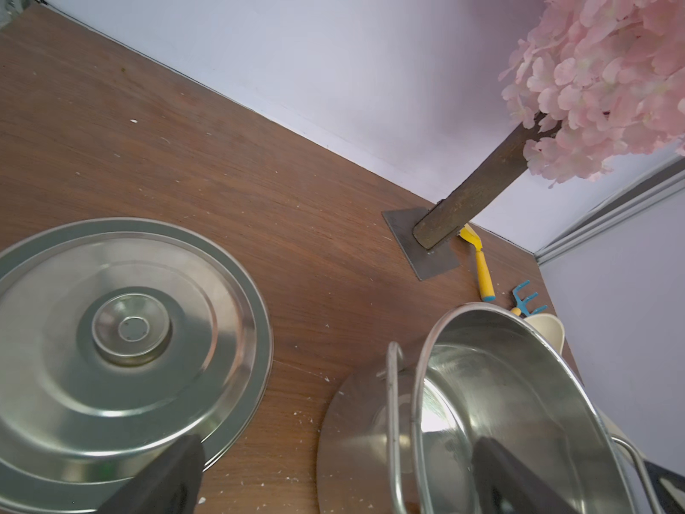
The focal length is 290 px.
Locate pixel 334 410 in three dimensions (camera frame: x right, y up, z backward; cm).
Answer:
(-1.0, -15.9, -31.1)

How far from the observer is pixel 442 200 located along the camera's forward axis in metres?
0.53

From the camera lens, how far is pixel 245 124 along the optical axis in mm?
535

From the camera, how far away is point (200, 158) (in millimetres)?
441

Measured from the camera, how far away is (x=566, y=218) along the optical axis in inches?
31.62

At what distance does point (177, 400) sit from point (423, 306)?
0.40 metres

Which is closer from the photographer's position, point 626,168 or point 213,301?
point 213,301

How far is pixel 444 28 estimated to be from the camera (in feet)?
1.59

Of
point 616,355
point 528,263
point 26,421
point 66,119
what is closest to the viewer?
point 26,421

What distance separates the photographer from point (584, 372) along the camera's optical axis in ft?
2.39

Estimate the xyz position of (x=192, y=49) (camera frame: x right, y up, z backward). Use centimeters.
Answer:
(-25.0, 32.1, -48.4)

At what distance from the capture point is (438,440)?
0.36 metres

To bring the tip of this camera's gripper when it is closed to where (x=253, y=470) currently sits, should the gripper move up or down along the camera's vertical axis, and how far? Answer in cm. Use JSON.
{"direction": "down", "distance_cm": 14.2}

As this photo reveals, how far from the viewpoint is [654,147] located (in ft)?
1.00

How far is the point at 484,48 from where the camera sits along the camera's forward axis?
507mm

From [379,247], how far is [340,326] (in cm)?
18.7

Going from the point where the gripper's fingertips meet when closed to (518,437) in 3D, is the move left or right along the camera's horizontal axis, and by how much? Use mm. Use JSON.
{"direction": "right", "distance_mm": 213}

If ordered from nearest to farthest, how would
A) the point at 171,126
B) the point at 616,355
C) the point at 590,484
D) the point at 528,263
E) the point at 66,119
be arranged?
the point at 590,484, the point at 66,119, the point at 171,126, the point at 616,355, the point at 528,263

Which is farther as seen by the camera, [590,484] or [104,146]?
[104,146]

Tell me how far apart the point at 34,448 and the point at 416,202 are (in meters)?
0.69

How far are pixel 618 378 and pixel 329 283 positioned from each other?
0.74 m

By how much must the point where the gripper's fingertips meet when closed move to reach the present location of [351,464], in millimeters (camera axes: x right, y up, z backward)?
(10, -113, -149)

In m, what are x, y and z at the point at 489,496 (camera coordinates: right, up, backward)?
(0.041, -0.062, -0.078)

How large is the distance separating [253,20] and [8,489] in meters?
0.58

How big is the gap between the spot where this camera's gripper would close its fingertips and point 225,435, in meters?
0.24

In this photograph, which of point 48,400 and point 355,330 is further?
point 355,330

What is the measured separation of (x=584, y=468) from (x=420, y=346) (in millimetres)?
230
